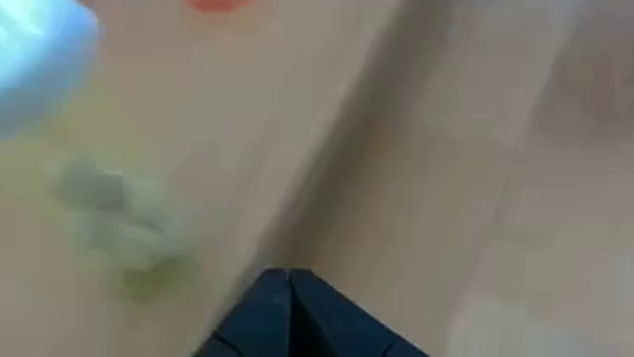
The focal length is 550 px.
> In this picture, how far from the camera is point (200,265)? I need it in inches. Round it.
5
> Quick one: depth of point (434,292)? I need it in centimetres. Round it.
18
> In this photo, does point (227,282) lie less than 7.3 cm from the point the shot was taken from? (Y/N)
N
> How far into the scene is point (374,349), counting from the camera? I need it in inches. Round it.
3
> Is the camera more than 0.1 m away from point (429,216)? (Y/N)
Y
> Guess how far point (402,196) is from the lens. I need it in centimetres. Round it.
20
